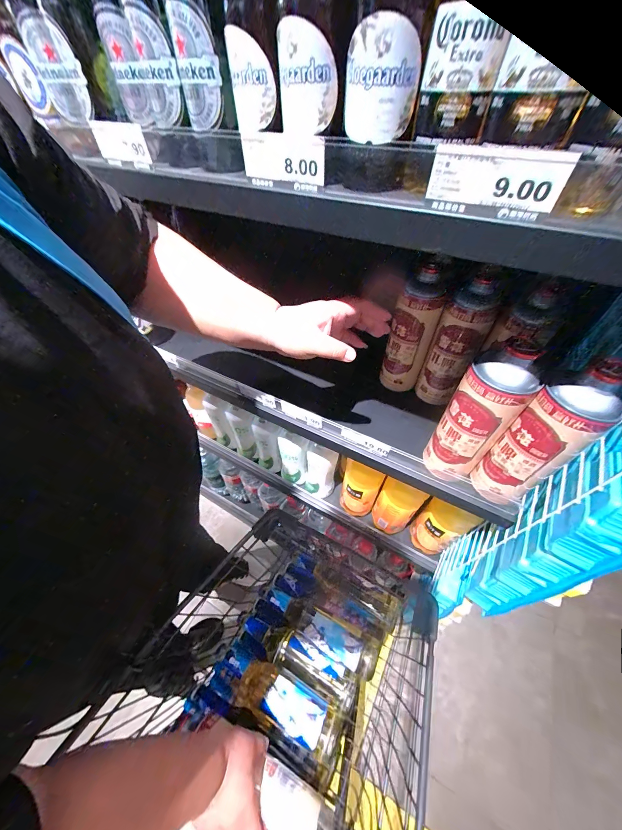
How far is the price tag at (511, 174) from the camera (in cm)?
20.9
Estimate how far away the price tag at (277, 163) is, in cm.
27.3
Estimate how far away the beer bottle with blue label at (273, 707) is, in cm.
55.7
